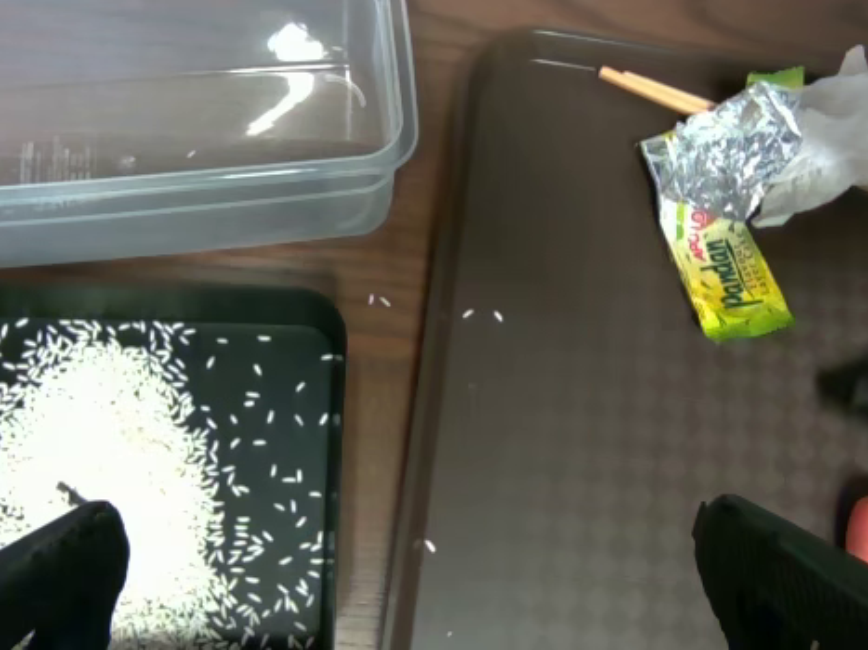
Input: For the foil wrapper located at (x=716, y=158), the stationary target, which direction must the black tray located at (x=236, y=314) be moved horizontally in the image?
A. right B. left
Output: A. right
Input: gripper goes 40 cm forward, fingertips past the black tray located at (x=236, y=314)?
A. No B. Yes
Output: B. Yes
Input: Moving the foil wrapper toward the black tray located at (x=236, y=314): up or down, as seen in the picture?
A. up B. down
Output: B. down
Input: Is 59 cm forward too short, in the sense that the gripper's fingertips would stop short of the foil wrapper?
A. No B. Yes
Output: A. No
